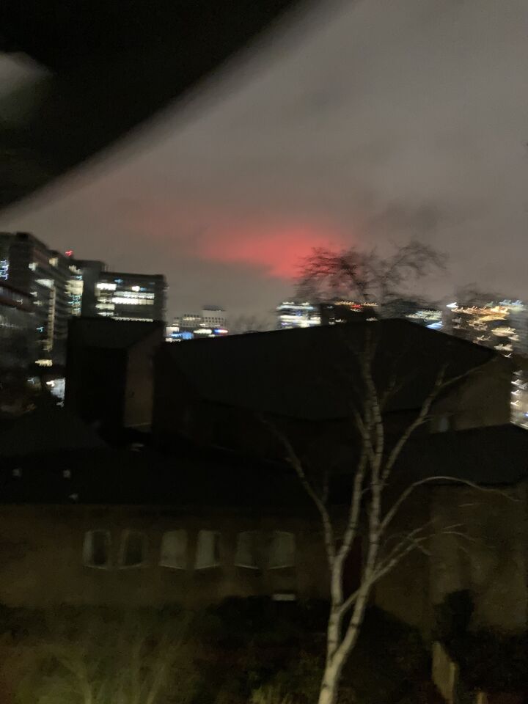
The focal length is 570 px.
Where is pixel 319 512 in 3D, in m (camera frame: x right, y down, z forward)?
(1.43, 4.16, 14.67)

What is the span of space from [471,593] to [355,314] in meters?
7.75

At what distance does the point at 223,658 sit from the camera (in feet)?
40.2

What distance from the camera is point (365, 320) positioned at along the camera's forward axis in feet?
39.8

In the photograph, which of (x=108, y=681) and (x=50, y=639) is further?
(x=50, y=639)

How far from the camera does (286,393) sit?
61.6 feet

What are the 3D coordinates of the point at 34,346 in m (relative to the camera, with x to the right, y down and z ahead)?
(-28.87, -0.69, 71.31)

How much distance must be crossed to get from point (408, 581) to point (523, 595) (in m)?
2.83

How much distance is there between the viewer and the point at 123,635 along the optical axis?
12.5 metres

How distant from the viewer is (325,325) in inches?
632

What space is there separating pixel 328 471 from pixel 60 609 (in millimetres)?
7630

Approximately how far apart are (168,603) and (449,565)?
7154mm

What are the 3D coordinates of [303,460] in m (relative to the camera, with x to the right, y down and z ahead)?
(1.17, 3.25, 16.95)

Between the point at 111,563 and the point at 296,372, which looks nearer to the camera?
the point at 111,563

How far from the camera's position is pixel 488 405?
1864 centimetres

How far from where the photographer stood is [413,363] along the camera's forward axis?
1841cm

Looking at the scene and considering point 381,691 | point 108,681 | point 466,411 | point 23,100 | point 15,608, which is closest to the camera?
point 23,100

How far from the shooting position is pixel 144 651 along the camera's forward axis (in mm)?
11906

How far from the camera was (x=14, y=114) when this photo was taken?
2836mm

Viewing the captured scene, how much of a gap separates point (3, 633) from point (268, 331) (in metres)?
13.4

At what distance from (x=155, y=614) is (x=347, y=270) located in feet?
31.4

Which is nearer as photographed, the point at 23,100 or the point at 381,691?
the point at 23,100

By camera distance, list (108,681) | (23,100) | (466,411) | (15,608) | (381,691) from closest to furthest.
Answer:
(23,100) < (108,681) < (381,691) < (15,608) < (466,411)
